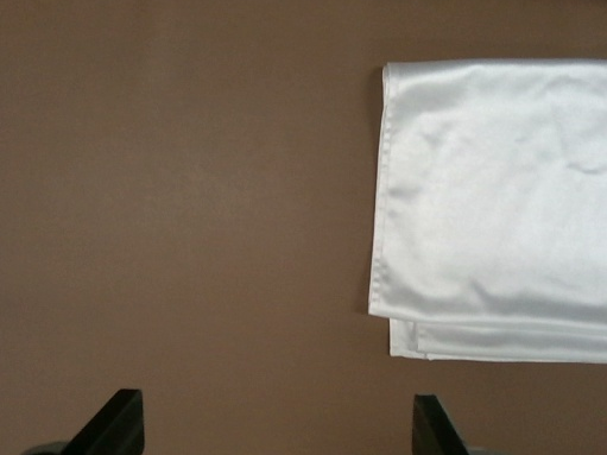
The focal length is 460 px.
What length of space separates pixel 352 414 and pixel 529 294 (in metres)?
0.261

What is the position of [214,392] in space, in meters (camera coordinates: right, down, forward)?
(-0.114, 0.211, 0.582)

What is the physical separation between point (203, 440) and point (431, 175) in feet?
1.447

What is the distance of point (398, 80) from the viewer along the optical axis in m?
0.542

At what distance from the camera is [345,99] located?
1.879 feet

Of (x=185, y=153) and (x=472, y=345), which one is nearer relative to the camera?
(x=472, y=345)

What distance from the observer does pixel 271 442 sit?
22.66 inches

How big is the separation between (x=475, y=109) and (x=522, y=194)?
0.116 meters

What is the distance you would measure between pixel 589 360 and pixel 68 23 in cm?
77.7

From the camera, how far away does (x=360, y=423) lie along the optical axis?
56.7 cm

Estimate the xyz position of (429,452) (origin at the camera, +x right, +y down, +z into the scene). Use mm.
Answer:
(36, 63, 127)

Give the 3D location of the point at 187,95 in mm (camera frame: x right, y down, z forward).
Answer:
(-147, -167, 588)

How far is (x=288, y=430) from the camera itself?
1.884 ft

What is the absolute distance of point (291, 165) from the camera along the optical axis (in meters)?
0.577

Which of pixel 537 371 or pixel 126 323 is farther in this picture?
pixel 126 323

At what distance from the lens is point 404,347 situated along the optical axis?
0.561 m

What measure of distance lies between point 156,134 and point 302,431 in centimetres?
42.0

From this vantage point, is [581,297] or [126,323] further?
[126,323]

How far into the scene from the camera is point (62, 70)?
601mm

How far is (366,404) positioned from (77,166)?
0.478 metres

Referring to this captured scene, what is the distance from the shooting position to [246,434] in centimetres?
57.8
